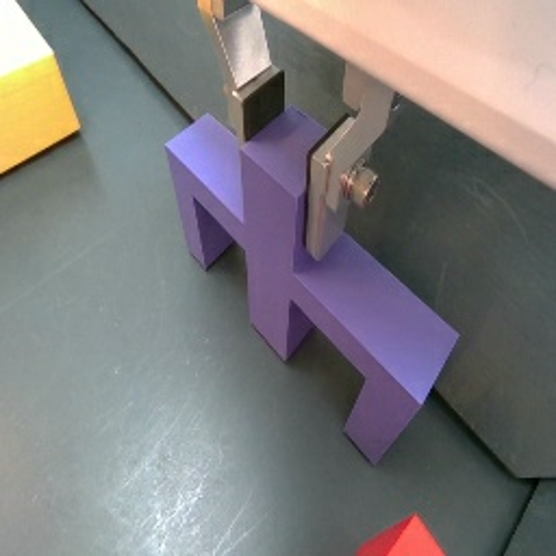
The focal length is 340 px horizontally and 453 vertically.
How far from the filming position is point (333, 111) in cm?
18.4

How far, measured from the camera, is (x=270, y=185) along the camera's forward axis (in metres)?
0.130

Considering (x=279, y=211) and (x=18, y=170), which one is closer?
(x=279, y=211)

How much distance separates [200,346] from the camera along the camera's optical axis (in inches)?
8.15

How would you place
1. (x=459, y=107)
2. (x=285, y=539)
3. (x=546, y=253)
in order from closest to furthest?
1. (x=459, y=107)
2. (x=546, y=253)
3. (x=285, y=539)

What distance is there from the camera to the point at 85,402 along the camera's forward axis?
0.189m

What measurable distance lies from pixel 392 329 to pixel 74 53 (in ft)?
1.248

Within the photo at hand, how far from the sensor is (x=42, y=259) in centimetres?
23.1

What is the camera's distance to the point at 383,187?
174 mm

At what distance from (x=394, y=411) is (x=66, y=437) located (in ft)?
0.550

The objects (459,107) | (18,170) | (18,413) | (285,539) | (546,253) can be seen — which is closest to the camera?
(459,107)

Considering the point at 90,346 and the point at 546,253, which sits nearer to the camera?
the point at 546,253

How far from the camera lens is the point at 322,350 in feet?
0.685

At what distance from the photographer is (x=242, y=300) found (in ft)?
0.731

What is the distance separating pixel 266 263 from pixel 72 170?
201 millimetres

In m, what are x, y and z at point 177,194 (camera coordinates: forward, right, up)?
(0.203, -0.057, 0.038)

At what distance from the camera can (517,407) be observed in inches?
6.49

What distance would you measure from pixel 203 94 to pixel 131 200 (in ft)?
0.275

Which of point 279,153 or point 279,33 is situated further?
point 279,33

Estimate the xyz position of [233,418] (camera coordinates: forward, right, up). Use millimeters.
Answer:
(188, -21, -59)

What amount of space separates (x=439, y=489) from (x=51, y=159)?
0.327m

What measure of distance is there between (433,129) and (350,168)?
5.5 centimetres

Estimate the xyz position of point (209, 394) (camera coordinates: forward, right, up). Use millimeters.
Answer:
(194, -36, -50)
